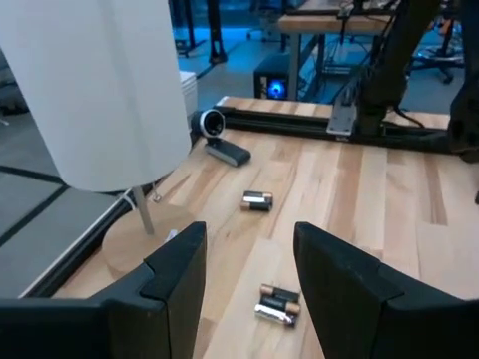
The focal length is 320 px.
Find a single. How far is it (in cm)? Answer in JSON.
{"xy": [255, 202], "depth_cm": 53.5}
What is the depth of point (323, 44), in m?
2.853
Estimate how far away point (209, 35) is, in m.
4.632
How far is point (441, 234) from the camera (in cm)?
46.3
